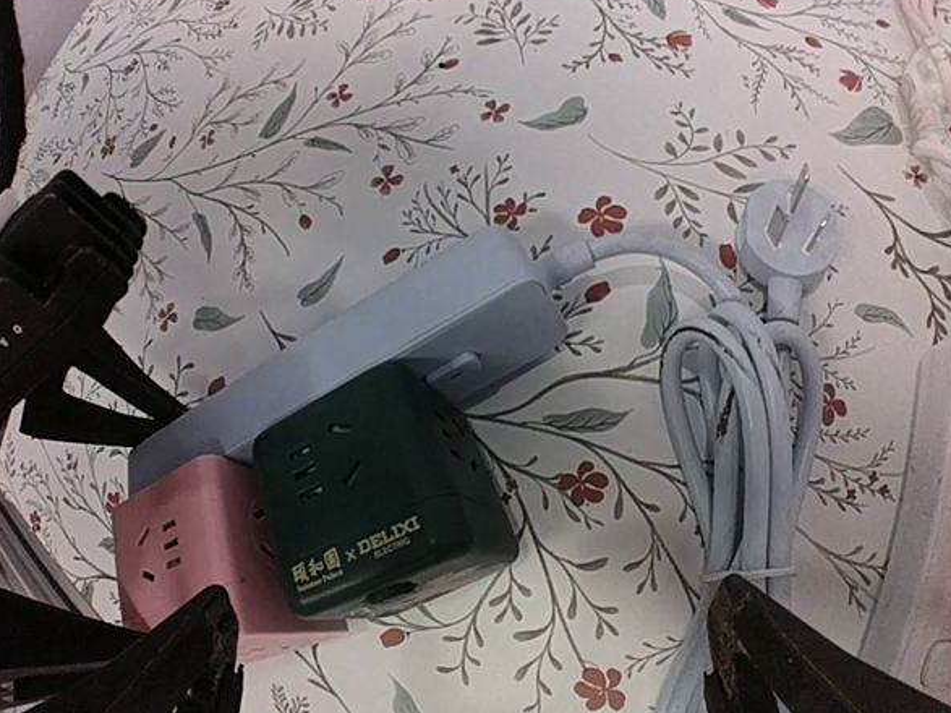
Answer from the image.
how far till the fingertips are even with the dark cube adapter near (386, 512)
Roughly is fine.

0.04 m more.

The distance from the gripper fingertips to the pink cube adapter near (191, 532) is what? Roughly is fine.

It measures 0.10 m.

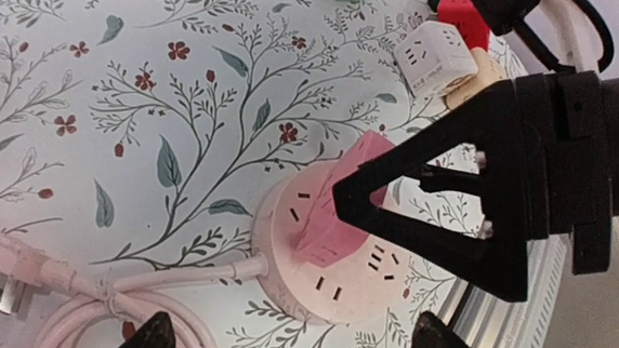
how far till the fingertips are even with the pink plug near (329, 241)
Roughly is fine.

0.07 m more.

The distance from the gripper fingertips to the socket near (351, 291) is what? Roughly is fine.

It measures 0.11 m.

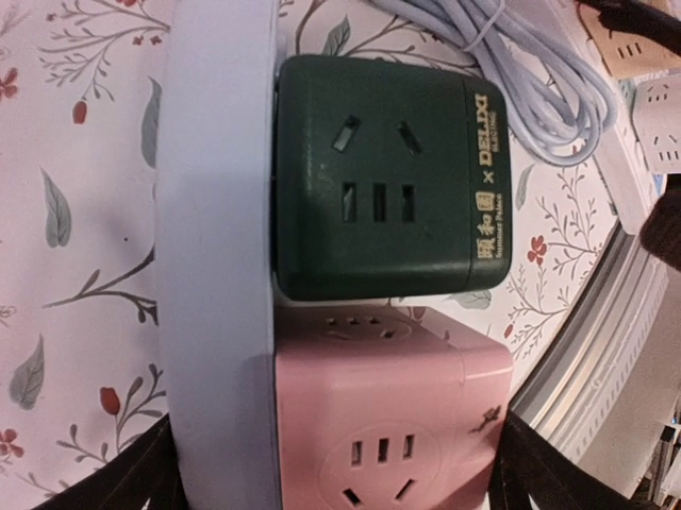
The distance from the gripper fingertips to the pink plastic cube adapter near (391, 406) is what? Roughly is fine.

It measures 0.03 m.

